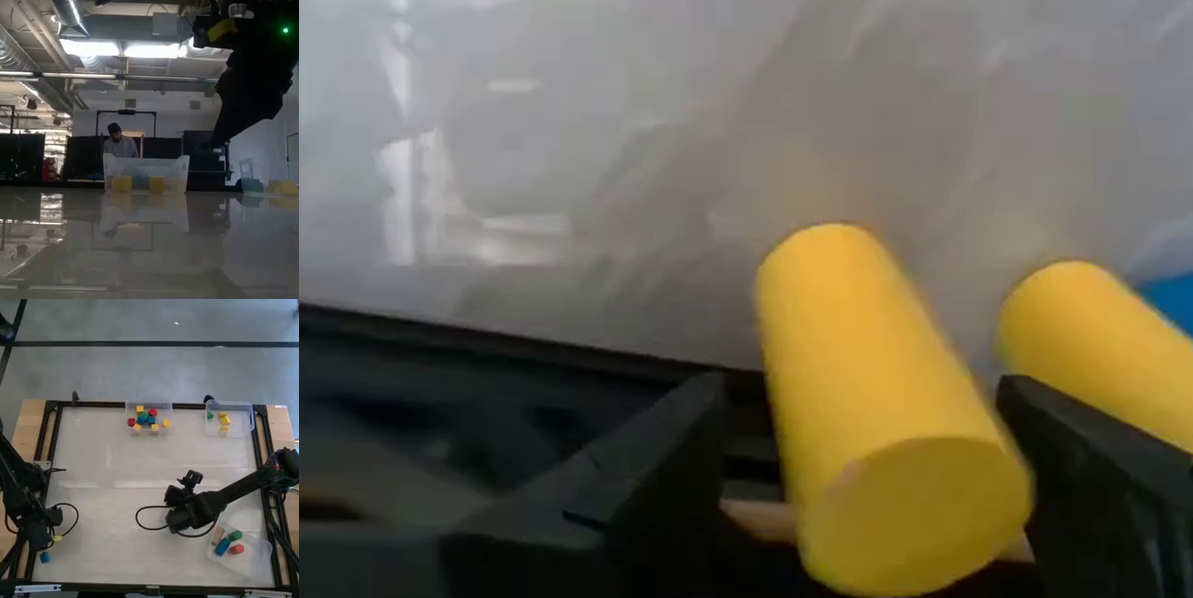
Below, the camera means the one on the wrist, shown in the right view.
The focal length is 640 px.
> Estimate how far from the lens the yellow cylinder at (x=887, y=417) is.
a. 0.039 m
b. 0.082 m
b. 0.082 m
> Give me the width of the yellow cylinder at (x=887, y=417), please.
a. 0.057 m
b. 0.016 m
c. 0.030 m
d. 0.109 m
c. 0.030 m
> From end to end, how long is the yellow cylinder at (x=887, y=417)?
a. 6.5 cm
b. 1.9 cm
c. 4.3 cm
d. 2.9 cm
a. 6.5 cm
